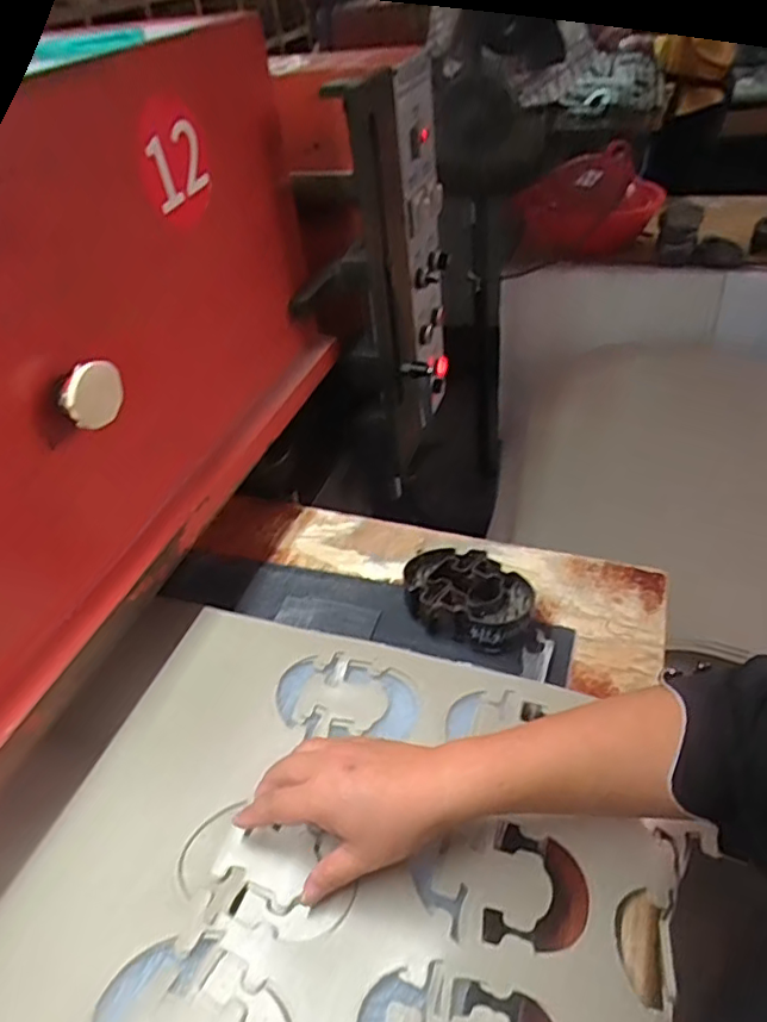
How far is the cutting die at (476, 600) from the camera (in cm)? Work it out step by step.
Endpoints: (405, 600), (535, 600)
Real size ~ 12.9 cm
Apparent size = 535 - 405 = 130 px
Focal length ~ 670 px
Distance = focal length * real size / apparent size = 670 * 12.9 / 130 = 66.5 cm
